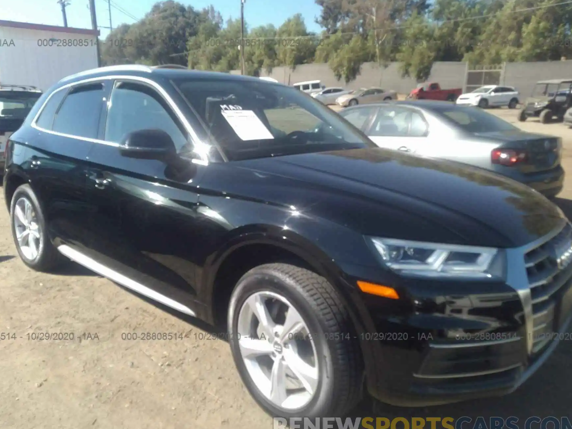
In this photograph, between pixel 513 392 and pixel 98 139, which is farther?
pixel 98 139

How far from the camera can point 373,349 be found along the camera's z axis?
218cm

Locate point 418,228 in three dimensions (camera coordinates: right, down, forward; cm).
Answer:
(57, 6, 226)

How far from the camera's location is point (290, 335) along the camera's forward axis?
2.51 meters

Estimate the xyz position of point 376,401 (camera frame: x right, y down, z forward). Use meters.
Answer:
(0.47, 0.97, 2.75)

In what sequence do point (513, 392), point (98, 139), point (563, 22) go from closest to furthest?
point (513, 392), point (98, 139), point (563, 22)

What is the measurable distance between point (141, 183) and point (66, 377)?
122 cm

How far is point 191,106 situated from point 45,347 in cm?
184

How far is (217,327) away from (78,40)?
20871mm

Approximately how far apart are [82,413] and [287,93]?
102 inches

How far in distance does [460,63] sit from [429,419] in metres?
45.0

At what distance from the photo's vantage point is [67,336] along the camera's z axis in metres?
3.58

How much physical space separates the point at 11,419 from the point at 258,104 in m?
2.36

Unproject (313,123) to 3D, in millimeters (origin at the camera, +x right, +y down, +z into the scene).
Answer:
(198, -652, 3793)

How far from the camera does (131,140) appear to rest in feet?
9.75

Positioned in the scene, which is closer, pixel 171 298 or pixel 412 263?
pixel 412 263

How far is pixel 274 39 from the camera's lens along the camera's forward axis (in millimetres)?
60642

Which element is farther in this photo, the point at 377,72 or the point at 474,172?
the point at 377,72

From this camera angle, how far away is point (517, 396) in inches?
112

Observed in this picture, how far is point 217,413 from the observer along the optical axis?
9.04 feet

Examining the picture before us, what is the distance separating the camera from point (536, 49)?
43450mm

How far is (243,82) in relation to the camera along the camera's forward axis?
378 cm

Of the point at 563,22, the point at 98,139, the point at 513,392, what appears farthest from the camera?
the point at 563,22
